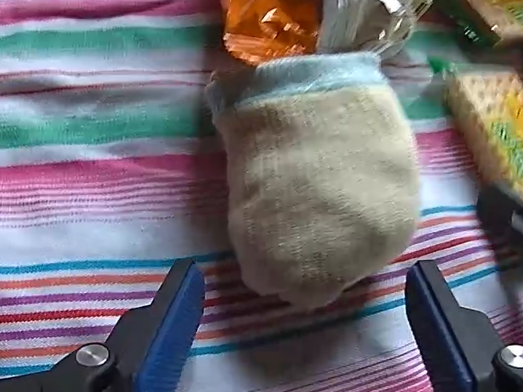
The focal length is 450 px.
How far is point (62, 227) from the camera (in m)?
0.130
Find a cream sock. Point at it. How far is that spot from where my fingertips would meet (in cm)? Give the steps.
Where the fingertips would meet: pixel (303, 265), depth ≈ 13.1 cm
Cream sock: pixel (315, 132), depth ≈ 13.0 cm
Ahead = object depth - fingertip depth = 13.0 - 13.1 = -0.1 cm
Right of the fingertips ≈ 0.3 cm
Down from the fingertips ≈ -4.0 cm
Distance = sqrt(ahead^2 + right^2 + down^2) = sqrt((-0.1)^2 + 0.3^2 + (-4.0)^2) = 4.0 cm
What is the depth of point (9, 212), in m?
0.124
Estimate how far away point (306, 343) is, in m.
0.138
